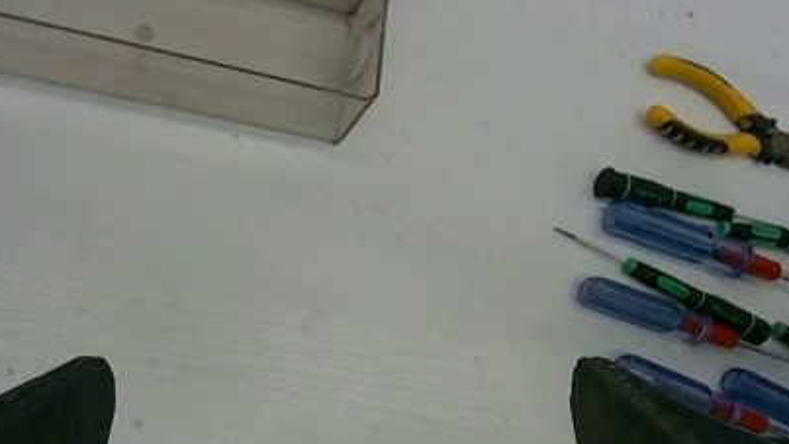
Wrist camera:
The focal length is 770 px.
whats the distance gripper tips -> the screwdriver near column 666, row 233
Roughly is fine. Reply in plain English. Answer: The distance from the fingertips to the screwdriver near column 666, row 233 is 14in.
